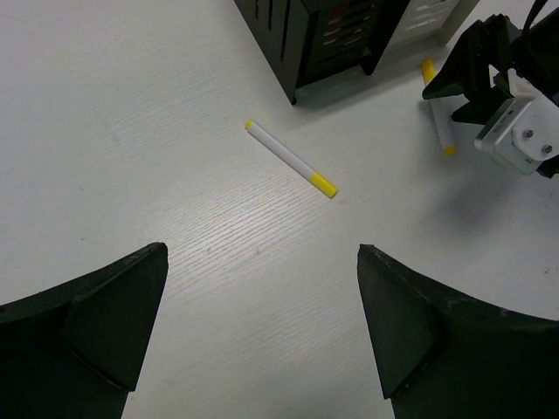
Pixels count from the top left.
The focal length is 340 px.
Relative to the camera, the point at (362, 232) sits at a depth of 35.3 cm.
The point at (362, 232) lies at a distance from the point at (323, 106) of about 14.9 cm.
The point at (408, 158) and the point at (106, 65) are 35.5 cm apart.
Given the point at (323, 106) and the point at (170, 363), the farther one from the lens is the point at (323, 106).
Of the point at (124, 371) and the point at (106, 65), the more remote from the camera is the point at (106, 65).
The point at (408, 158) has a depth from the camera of 37.8 cm.
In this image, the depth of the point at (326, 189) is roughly 35.7 cm.
